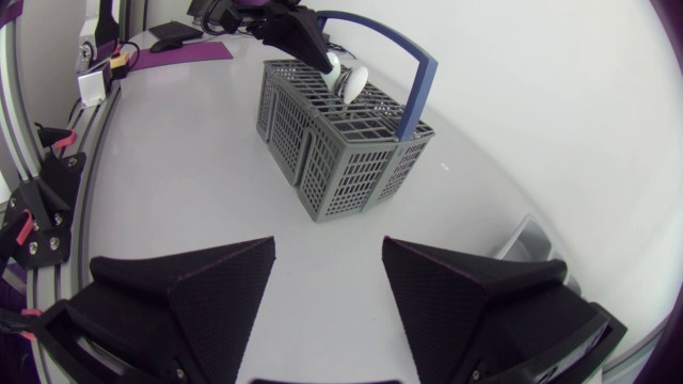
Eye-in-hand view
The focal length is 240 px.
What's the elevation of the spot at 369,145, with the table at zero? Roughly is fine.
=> Its height is 11 cm.
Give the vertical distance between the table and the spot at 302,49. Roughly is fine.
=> Its height is 17 cm.
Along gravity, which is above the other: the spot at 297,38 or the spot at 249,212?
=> The spot at 297,38 is higher.
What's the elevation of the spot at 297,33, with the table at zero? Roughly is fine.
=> Its height is 18 cm.
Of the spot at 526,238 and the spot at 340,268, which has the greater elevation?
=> The spot at 526,238 is higher.
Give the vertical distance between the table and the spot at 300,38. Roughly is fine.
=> It's 18 cm up.
